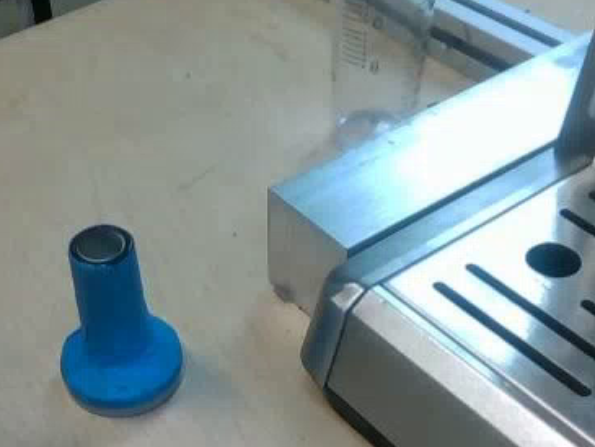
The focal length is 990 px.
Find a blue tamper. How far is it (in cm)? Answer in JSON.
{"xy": [124, 358], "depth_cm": 39.3}
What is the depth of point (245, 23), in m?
0.611
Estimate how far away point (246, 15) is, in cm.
61.9
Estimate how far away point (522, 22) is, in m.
0.527
